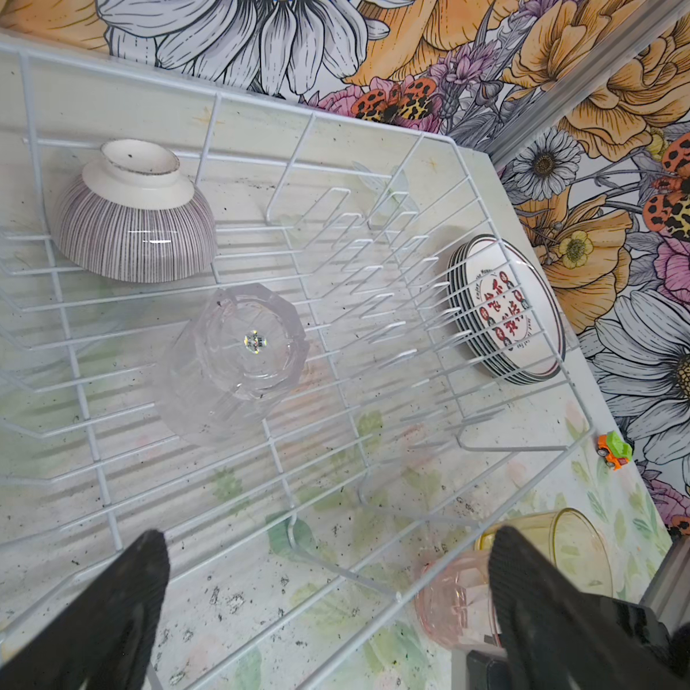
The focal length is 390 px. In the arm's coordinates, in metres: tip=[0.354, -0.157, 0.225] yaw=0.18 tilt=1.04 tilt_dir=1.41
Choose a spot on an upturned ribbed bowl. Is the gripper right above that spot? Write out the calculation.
Upturned ribbed bowl: at (134, 233)
Spot straight below the gripper: (167, 556)
Error right in the picture ≈ -0.064 m
Error up in the picture ≈ 0.171 m
Picture right, in the arm's axes = (cos(yaw), sin(yaw)) = (cos(0.18), sin(0.18)) = (0.984, 0.179)
Picture up, in the arm's axes = (-sin(yaw), cos(yaw)) = (-0.179, 0.984)
Move = error right × picture right + error up × picture up = -0.064 × (0.984, 0.179) + 0.171 × (-0.179, 0.984) = (-0.094, 0.157) m
Target = tip + move = (0.354, -0.157) + (-0.094, 0.157) = (0.260, 0.000) m
Distance to move = √((-0.094)² + 0.157²) = 0.183 m
Lined up (within 0.02 m)? 0.183 ≥ 0.02, so no
